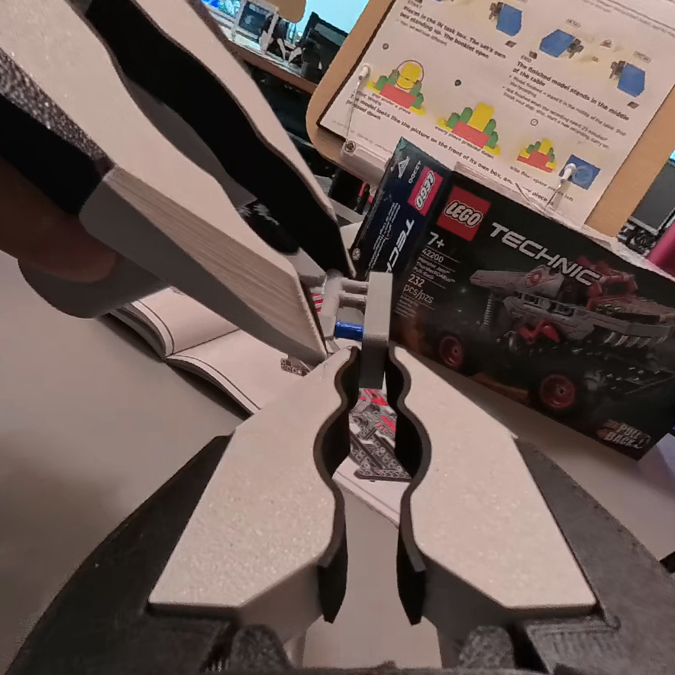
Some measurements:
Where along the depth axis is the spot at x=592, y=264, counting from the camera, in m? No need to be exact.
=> 0.33
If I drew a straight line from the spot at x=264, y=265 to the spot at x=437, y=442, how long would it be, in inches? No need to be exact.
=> 2
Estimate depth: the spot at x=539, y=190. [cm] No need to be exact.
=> 44
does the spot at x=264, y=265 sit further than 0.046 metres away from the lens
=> yes
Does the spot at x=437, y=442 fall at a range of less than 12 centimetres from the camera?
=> yes
